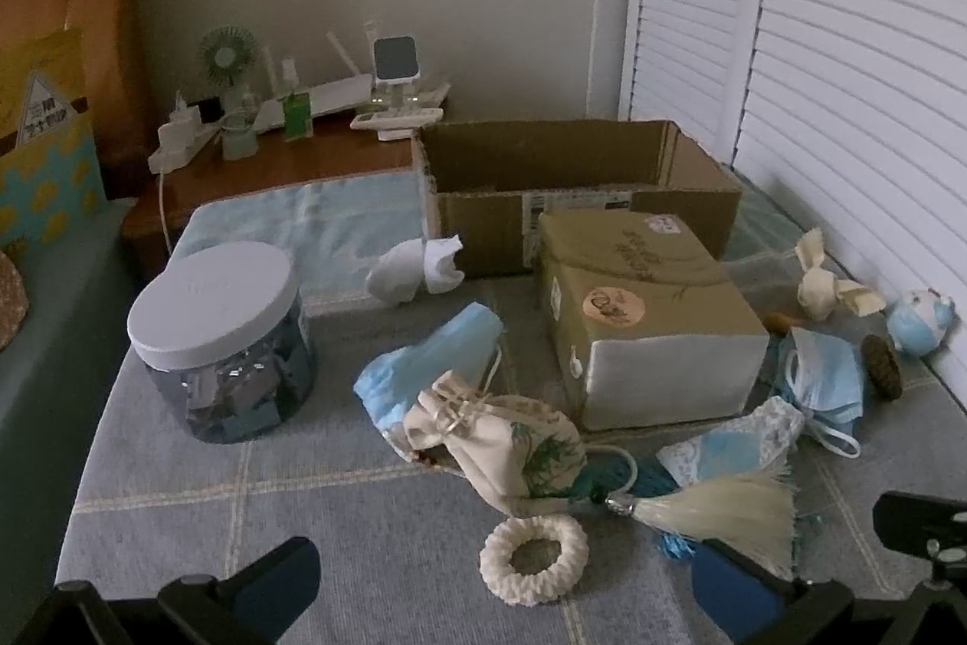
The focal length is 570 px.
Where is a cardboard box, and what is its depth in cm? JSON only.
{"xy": [494, 174], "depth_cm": 46.1}
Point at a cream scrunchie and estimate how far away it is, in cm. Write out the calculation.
Pixel: (519, 590)
Endpoints: (479, 566), (588, 555)
Size in the image = sqrt((588 - 479)^2 + (566 - 555)^2) = 110 px
Physical size ≈ 4.6 cm
Distance from the camera = focal length * physical size / size in the image = 570 * 4.6 / 110 = 23.8 cm
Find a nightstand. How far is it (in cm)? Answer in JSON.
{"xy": [336, 150], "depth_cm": 72.5}
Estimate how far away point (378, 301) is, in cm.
37.6
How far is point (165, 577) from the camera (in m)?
0.231
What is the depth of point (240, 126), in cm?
71.4
